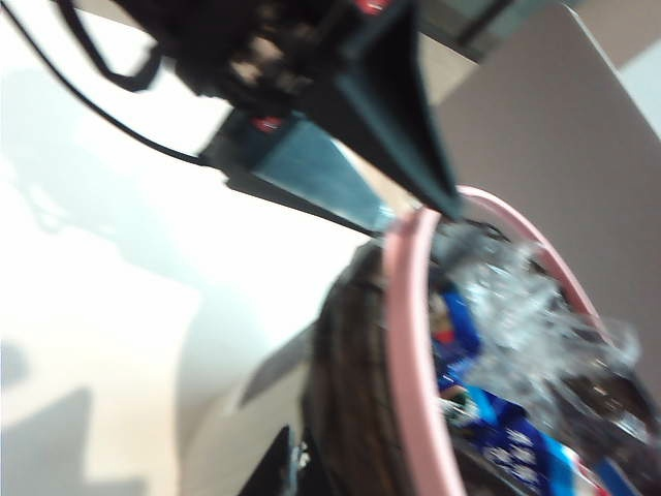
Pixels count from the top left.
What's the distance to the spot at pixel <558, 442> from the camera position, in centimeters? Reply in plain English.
The distance between the lens and the spot at pixel <558, 442> is 25.9cm.
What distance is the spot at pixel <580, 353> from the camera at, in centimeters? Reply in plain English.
The range from the camera to the spot at pixel <580, 353> is 25.6cm.
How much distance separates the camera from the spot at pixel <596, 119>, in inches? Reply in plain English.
The range from the camera to the spot at pixel <596, 119> is 22.7in.
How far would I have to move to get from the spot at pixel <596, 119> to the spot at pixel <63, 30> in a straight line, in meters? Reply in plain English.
The distance separating the spot at pixel <596, 119> and the spot at pixel <63, 30> is roughly 0.632m.
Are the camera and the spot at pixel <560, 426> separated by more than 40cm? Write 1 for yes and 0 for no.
0
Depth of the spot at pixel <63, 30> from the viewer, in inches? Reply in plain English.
In camera coordinates, the spot at pixel <63, 30> has a depth of 20.8in.
